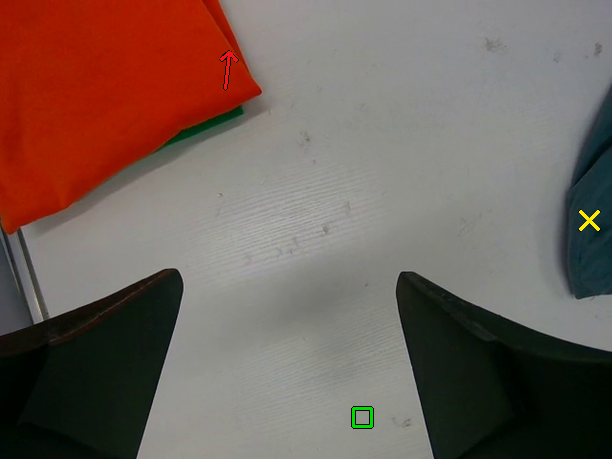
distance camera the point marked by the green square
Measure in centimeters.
Maybe 33.8 centimeters.

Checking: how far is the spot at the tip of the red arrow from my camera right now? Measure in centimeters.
It's about 29.7 centimeters away.

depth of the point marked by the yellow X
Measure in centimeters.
Depth: 31.2 centimeters.

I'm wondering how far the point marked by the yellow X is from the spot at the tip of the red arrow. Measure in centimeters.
Roughly 32.9 centimeters in a straight line.

